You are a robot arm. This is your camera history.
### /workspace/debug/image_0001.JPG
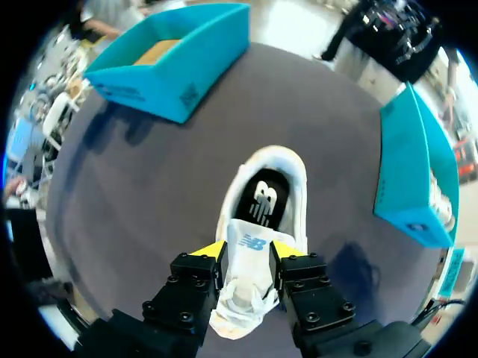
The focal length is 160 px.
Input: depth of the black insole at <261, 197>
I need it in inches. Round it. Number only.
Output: 8
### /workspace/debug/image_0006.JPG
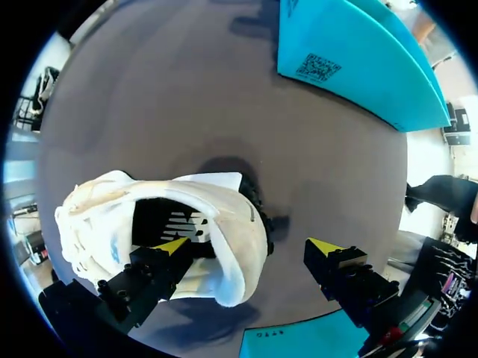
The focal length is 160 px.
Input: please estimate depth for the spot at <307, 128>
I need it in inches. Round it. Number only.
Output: 7
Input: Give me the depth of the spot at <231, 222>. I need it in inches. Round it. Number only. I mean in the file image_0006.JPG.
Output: 3
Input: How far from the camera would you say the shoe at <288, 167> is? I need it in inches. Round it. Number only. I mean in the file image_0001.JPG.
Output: 6
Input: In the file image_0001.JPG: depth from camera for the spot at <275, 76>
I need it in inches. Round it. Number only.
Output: 11
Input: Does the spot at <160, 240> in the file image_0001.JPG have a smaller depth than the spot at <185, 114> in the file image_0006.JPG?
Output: no
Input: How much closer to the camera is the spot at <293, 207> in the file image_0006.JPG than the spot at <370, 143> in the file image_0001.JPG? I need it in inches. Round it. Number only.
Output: 3
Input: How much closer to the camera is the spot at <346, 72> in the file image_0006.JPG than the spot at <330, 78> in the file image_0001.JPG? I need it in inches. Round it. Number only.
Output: 7
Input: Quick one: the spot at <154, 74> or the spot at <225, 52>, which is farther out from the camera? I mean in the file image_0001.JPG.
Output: spot at <225, 52>
